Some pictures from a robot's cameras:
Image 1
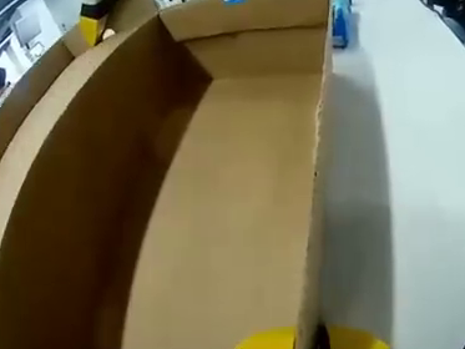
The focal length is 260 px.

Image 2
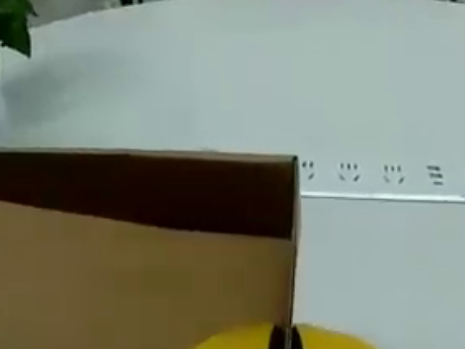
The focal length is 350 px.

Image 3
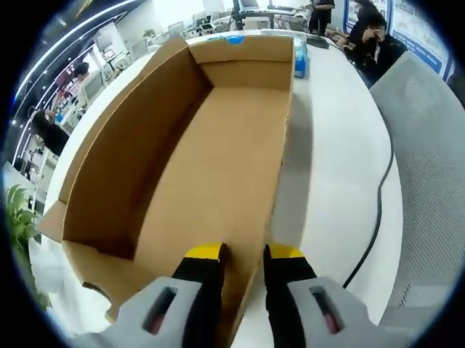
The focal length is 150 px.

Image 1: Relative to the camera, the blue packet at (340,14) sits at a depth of 0.215 m.
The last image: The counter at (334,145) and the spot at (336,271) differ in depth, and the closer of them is the spot at (336,271).
